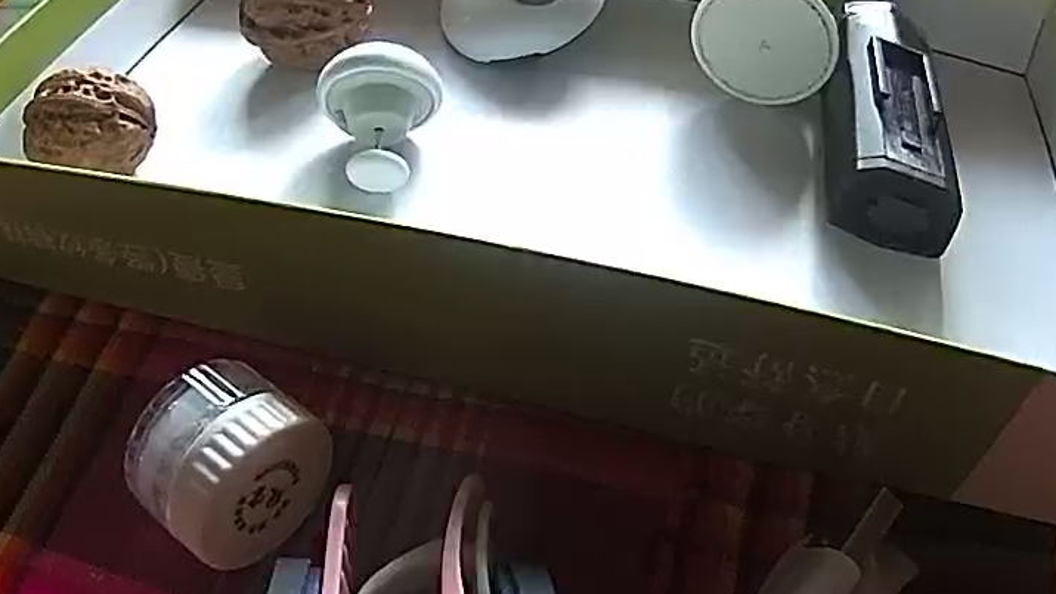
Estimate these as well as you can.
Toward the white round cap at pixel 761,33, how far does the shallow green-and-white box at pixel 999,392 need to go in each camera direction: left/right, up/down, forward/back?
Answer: 0.2 centimeters left; 7.6 centimeters up; 7.5 centimeters forward
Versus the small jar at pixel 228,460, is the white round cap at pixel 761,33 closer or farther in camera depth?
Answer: farther
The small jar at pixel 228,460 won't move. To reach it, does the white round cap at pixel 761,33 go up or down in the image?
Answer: down
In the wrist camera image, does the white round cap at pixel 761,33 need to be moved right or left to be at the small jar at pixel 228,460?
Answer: left
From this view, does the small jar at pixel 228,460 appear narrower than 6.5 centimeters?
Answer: yes
